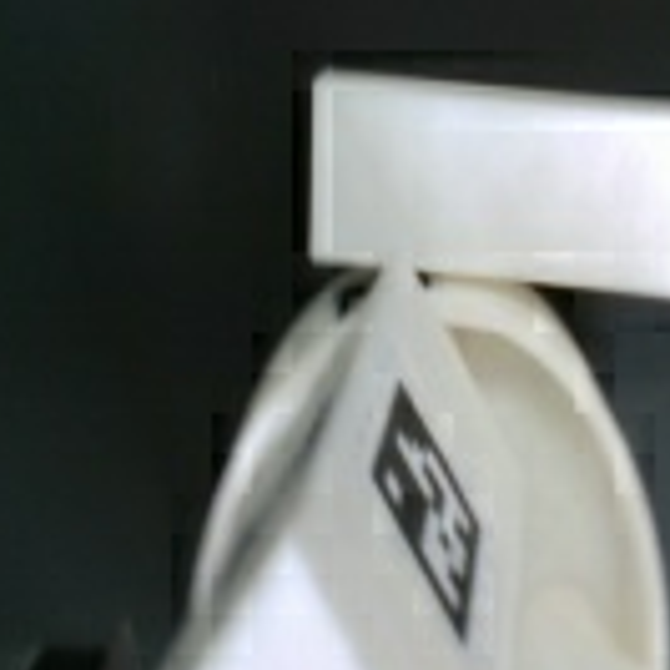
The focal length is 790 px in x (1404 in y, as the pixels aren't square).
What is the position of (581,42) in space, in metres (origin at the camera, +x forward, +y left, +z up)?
(0.176, -0.056, 0.038)

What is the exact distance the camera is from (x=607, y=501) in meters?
0.172

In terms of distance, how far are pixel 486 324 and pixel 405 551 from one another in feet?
0.189

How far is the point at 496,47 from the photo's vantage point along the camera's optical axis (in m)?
0.178

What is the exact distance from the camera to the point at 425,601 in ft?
0.353

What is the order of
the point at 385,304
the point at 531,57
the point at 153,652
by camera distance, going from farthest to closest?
the point at 153,652 → the point at 531,57 → the point at 385,304

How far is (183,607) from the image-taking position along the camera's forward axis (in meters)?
0.201

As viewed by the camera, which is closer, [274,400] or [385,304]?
[385,304]

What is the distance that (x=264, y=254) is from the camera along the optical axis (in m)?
0.188

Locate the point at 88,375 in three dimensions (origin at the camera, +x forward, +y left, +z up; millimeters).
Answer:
(194, 57, -5)

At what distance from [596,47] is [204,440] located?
0.347 ft

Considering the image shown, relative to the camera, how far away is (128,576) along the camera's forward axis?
0.201 meters

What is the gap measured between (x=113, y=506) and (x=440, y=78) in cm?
9.7

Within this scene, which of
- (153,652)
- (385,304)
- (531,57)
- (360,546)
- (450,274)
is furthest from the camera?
(153,652)

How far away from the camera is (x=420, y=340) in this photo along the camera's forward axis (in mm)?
140

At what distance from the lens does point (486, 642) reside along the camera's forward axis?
0.115 m

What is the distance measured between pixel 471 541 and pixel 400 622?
1.07 inches

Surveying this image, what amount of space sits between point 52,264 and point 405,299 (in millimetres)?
92

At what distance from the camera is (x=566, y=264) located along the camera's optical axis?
0.502ft

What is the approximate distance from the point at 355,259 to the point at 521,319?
0.034 m

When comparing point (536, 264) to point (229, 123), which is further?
point (229, 123)

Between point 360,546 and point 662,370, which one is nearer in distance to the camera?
point 360,546

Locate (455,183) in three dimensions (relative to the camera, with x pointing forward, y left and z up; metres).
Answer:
(0.152, -0.023, 0.016)
